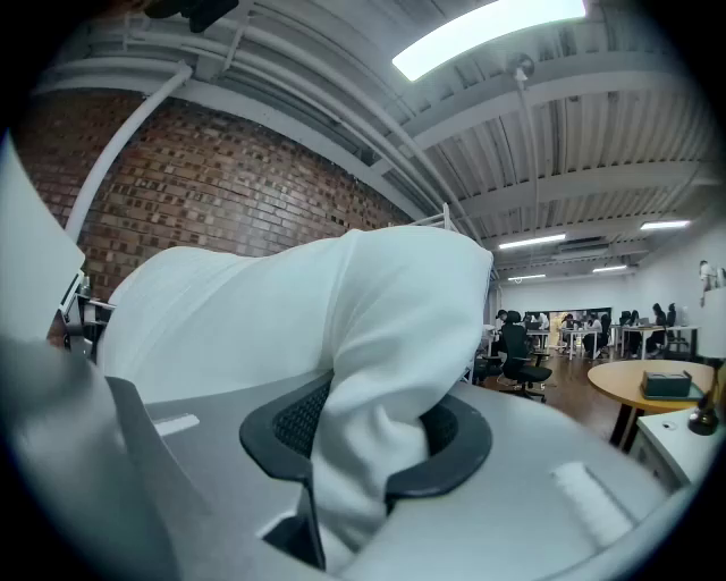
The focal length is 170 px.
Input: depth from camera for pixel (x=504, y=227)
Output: approx. 290.1 cm
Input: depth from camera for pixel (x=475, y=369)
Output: approx. 180.0 cm
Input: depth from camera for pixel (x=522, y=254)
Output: approx. 325.6 cm
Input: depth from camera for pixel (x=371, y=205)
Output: approx. 159.8 cm
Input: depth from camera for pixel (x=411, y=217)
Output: approx. 210.4 cm
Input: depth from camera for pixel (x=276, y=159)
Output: approx. 97.1 cm
